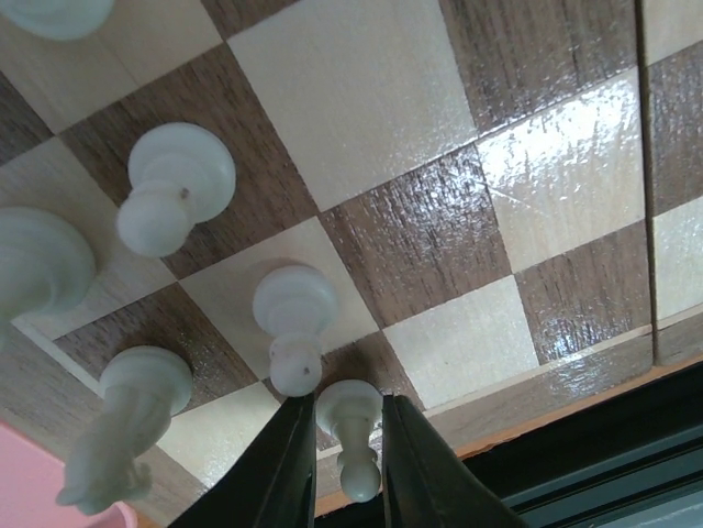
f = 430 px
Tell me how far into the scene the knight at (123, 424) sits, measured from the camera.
approximately 2.9 inches

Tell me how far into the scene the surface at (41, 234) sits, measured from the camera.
approximately 2.7 inches

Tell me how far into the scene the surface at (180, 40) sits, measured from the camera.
approximately 2.4 inches

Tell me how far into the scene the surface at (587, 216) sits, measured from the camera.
approximately 3.3 inches

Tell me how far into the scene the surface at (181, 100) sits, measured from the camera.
approximately 2.5 inches

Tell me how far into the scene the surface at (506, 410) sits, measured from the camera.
approximately 4.4 inches

